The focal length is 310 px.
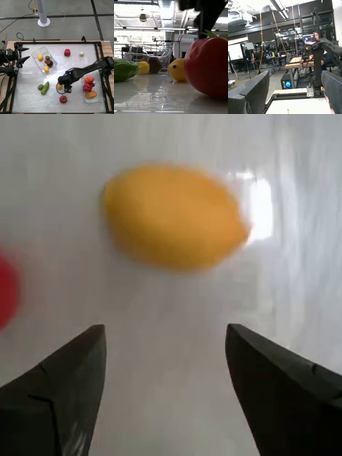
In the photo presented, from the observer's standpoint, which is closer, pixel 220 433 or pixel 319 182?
pixel 319 182

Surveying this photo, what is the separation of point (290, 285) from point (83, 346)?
0.490 ft

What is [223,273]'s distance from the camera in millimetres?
198

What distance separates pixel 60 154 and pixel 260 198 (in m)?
0.13

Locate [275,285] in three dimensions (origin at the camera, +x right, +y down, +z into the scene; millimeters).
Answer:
(63, 0, 198)

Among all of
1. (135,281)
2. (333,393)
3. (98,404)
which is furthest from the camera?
(135,281)

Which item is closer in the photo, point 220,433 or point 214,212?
point 214,212

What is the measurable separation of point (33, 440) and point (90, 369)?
0.109 ft

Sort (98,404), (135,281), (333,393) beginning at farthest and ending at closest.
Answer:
(135,281), (98,404), (333,393)

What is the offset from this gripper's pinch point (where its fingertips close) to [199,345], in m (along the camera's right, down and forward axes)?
(0.020, 0.020, 0.095)

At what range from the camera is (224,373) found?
20.7 centimetres

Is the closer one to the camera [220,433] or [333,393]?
[333,393]

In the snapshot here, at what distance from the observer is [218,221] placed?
0.17 metres

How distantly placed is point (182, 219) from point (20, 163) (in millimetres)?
112

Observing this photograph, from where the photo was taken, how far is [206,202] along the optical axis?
0.570 ft

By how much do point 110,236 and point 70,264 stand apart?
3.2 cm

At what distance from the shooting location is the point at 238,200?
0.19 meters

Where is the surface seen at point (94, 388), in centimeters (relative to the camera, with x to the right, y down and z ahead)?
(-2.2, 2.9, 8.6)

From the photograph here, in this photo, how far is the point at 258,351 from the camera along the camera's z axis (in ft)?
0.28

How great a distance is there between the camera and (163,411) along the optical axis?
212 mm

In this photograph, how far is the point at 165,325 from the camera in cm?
20.3

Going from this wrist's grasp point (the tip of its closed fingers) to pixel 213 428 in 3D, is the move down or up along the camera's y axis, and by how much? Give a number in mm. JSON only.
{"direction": "down", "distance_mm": 78}

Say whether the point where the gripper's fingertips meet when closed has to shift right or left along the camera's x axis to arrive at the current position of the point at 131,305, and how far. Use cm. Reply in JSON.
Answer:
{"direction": "left", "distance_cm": 2.4}

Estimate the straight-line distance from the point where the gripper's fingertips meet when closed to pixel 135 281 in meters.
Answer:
0.10

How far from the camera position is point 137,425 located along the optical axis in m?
0.21

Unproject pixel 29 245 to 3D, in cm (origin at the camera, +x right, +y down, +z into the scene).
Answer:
(-9.3, -2.6, 19.7)
